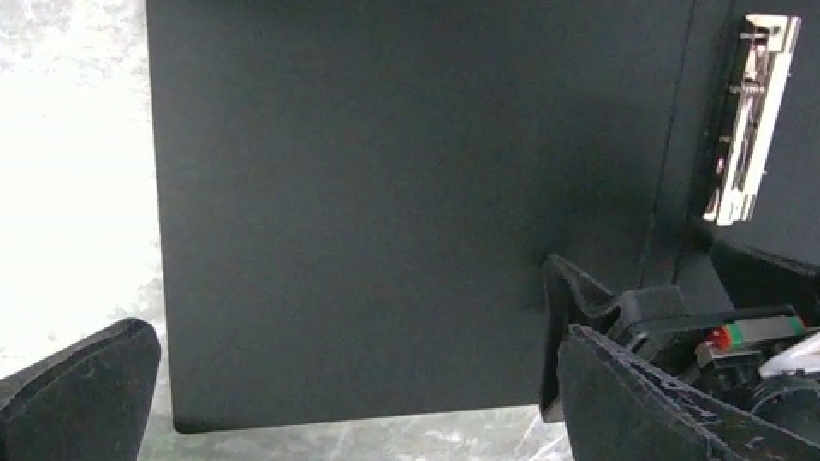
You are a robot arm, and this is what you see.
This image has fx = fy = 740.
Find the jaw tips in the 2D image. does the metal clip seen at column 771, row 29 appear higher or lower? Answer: higher
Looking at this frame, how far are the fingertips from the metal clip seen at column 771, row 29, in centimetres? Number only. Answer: 28.8
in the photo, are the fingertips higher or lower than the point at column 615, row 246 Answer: lower
